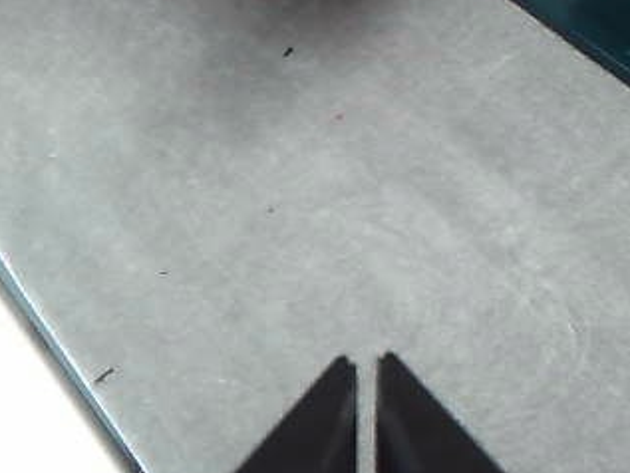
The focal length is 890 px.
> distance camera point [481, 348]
That's 33 cm.
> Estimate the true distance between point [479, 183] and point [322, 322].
The distance is about 8 cm.
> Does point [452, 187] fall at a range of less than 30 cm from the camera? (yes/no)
No
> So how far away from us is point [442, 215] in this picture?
I'd estimate 35 cm.
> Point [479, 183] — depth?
Somewhere near 35 cm.
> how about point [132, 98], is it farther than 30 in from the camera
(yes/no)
No
